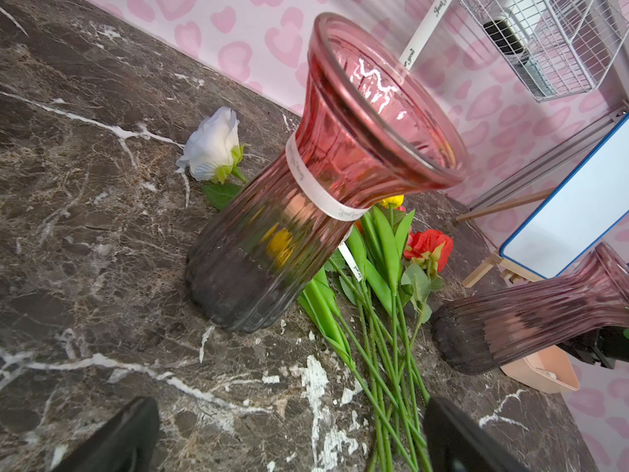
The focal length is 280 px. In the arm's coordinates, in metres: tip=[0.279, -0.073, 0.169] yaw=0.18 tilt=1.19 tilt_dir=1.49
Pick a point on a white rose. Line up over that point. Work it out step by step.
White rose: pixel (211, 147)
Where the gripper would land: (167, 446)
Offset right in the picture ≈ -0.030 m, after correcting for the viewing angle (in raw pixels, the point is right of the landing spot)
Offset up in the picture ≈ 0.229 m
Picture right, in the arm's axes = (cos(yaw), sin(yaw)) = (cos(0.18), sin(0.18)) = (0.984, 0.179)
Picture up, in the arm's axes = (-sin(yaw), cos(yaw)) = (-0.179, 0.984)
Move = offset right * picture right + offset up * picture up = -0.030 * (0.984, 0.179) + 0.229 * (-0.179, 0.984) = (-0.071, 0.220) m
Target = tip + move = (0.279, -0.073) + (-0.071, 0.220) = (0.208, 0.147) m
Length of the move = sqrt((-0.071)^2 + 0.220^2) = 0.231 m
Lined up before moving (within 0.02 m)? 0.231 >= 0.02, so no
